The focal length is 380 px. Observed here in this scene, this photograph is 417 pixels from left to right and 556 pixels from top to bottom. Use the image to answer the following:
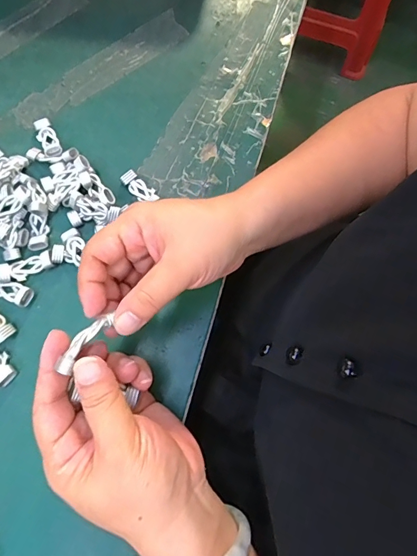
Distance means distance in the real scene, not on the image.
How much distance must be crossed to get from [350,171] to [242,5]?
252mm

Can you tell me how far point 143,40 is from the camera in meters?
0.37

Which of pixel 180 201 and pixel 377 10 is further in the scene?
pixel 377 10

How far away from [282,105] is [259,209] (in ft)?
3.48

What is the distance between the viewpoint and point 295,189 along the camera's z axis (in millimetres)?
268

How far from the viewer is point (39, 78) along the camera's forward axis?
0.36 metres

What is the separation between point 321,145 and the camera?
0.29 metres

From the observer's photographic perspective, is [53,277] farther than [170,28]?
No

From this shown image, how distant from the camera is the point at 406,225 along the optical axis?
212 millimetres

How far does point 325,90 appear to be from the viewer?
3.861ft

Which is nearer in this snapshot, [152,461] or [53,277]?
[152,461]

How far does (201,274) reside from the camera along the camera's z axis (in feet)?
0.78

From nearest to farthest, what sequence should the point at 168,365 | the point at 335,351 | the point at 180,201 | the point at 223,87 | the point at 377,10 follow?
the point at 335,351, the point at 180,201, the point at 168,365, the point at 223,87, the point at 377,10

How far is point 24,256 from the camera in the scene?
0.32 meters

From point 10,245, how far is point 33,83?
0.17 meters

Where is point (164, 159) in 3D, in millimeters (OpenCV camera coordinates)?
(-41, -116, 346)

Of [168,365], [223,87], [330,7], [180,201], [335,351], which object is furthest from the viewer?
[330,7]

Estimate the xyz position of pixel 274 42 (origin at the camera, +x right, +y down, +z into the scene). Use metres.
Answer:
(0.073, -0.260, 0.374)

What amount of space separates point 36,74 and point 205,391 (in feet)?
1.16

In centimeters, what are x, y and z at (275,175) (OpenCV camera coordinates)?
(5.1, -7.9, 27.2)

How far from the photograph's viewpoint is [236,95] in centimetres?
36.0

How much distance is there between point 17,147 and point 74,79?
91 millimetres

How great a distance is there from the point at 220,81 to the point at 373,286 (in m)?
0.27
